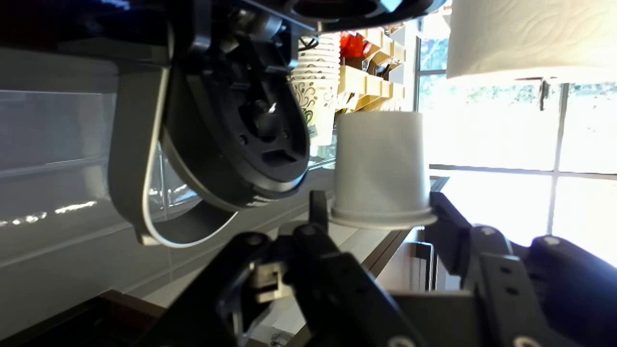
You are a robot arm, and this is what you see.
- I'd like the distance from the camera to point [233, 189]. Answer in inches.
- I'd say 7.7 in.
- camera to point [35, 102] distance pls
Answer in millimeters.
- Approximately 429 mm.
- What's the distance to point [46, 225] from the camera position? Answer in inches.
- Approximately 17.8 in.
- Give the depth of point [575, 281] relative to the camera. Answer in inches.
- It's about 4.1 in away.
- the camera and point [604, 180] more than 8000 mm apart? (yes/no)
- No
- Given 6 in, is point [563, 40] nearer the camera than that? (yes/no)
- No
